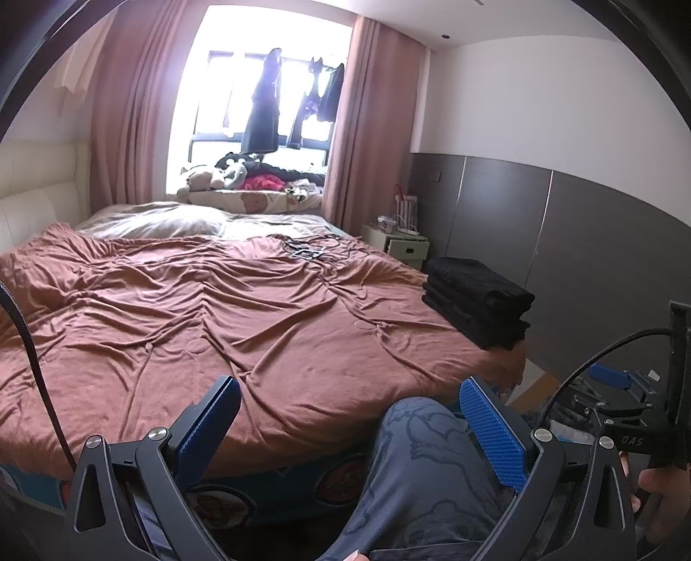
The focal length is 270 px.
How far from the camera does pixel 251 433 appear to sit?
0.321 metres

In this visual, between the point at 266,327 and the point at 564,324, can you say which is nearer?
the point at 266,327

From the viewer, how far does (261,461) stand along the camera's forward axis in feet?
1.037

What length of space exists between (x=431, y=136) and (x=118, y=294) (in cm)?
229.6

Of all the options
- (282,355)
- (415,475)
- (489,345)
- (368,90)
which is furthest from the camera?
(368,90)

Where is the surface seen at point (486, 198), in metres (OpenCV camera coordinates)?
(0.915, -0.664, 1.503)

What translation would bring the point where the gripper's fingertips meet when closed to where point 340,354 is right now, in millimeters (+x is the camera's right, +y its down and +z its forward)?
(-16, 75, 385)

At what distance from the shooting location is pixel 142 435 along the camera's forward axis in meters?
0.247

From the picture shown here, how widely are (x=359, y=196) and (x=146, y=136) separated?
1.651m

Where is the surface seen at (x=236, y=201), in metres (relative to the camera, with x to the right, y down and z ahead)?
(-0.798, -0.695, 1.685)

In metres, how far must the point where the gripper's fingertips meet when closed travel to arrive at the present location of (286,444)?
0.279

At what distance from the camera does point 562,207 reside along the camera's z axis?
1049 mm

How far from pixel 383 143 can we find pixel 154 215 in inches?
67.40

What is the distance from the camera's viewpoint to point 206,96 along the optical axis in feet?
5.509

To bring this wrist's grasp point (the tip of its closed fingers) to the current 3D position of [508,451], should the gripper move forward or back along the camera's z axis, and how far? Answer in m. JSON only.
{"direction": "back", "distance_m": 0.062}

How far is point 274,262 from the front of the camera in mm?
879

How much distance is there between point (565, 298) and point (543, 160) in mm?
809

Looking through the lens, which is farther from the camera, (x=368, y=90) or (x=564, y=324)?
(x=368, y=90)

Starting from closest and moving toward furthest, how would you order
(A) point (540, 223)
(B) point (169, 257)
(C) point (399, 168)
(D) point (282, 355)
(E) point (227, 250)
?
(D) point (282, 355)
(B) point (169, 257)
(E) point (227, 250)
(A) point (540, 223)
(C) point (399, 168)

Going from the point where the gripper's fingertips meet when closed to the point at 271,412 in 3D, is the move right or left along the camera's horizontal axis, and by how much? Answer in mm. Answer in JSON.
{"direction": "left", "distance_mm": 113}

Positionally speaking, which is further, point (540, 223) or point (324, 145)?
point (324, 145)

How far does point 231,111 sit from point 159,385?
2423 millimetres

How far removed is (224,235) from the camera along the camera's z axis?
3.986 ft

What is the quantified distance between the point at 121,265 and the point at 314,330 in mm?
710

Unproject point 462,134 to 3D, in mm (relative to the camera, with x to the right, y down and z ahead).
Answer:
(849, -1224, 1572)

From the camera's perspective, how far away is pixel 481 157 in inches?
58.11

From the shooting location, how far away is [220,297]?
0.657 metres
